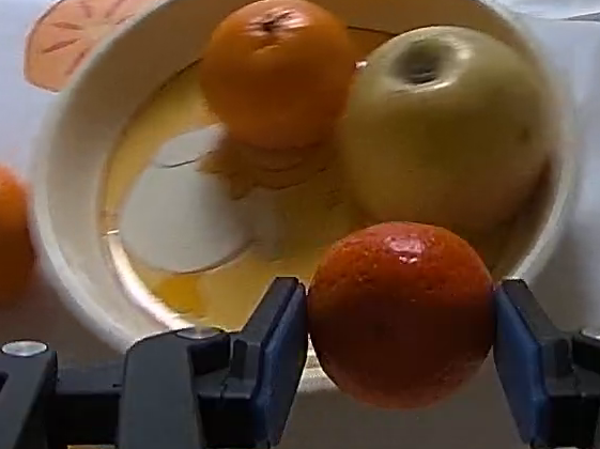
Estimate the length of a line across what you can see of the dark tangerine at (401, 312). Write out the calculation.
Physical span ≈ 3.3 cm
Opposite edges: (401, 222), (401, 409)
Span in the image = 409 − 222 = 187 px
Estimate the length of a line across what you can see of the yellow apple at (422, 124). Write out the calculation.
Physical span ≈ 7.1 cm
Opposite edges: (344, 110), (554, 149)
Span in the image = √((554 − 344)² + (149 − 110)²) = 214 px
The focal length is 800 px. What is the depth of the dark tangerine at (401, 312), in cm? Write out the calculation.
Distance from the camera = focal length × physical span ÷ span in the image = 800 × 3.3 ÷ 187 = 14.1 cm
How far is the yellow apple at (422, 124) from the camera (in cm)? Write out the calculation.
Distance from the camera = focal length × physical span ÷ span in the image = 800 × 7.1 ÷ 214 = 26.5 cm
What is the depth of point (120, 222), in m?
0.289
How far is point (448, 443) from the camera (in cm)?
23.5
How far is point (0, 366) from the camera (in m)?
0.084
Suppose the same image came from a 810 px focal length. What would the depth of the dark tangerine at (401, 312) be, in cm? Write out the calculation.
Distance from the camera = focal length × physical span ÷ span in the image = 810 × 3.3 ÷ 187 = 14.3 cm
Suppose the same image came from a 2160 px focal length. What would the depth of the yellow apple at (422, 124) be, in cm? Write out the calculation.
Distance from the camera = focal length × physical span ÷ span in the image = 2160 × 7.1 ÷ 214 = 71.7 cm
